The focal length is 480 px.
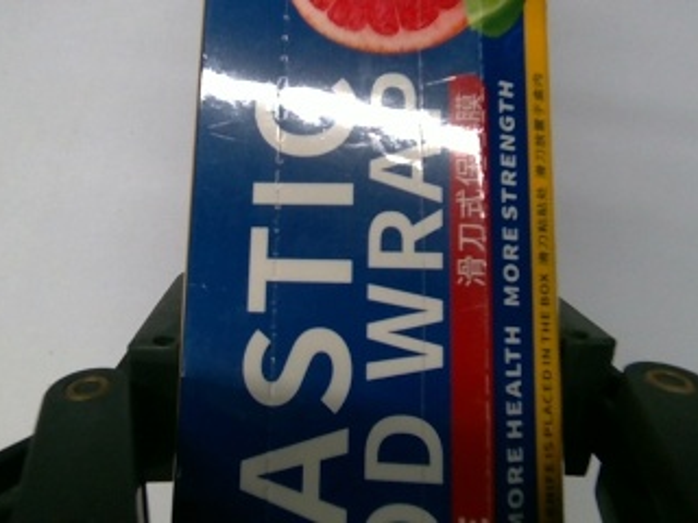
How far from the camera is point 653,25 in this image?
0.665 ft

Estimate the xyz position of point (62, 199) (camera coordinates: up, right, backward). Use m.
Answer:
(0.028, -0.129, -0.202)

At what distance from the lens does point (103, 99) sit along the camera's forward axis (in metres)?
0.208

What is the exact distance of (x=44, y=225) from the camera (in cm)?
20.0

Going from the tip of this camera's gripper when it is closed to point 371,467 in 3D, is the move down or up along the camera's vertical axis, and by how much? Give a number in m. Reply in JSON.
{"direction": "down", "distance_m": 0.022}

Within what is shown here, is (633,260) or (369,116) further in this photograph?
(633,260)

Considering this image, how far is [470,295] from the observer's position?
72 mm

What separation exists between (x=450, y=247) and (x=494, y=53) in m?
0.032

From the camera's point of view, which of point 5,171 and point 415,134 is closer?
point 415,134

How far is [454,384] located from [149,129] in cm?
18.7

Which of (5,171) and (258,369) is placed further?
(5,171)

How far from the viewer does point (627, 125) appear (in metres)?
0.198

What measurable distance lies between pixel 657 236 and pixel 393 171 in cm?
16.4

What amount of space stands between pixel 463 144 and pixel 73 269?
7.33 inches

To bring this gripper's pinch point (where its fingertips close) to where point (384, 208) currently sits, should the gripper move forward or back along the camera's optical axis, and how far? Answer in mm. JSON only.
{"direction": "back", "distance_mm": 40}

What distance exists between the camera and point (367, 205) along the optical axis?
0.238 feet

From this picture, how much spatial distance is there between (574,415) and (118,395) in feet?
0.232

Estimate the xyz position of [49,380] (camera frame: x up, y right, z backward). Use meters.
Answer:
(-0.051, -0.128, -0.191)

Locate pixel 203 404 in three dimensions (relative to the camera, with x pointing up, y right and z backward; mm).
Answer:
(-21, -21, -68)

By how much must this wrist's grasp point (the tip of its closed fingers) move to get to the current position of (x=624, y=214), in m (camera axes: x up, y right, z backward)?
(0.025, 0.108, -0.081)

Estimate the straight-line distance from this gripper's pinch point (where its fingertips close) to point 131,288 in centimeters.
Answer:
12.4

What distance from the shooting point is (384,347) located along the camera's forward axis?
7.0 cm

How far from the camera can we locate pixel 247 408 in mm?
68

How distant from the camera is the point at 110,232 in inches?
7.83

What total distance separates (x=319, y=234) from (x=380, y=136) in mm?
18
